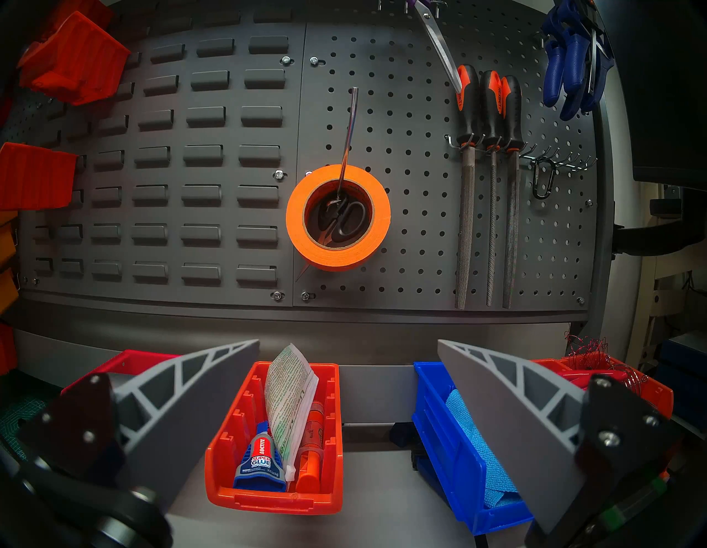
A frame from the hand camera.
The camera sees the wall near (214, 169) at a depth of thirty-two centimetres.
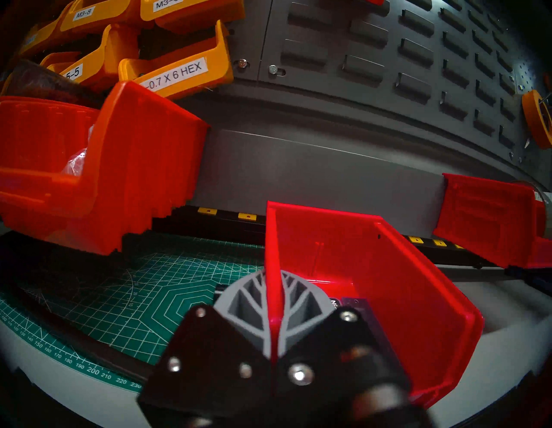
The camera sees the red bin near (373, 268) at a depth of eighteen centimetres.
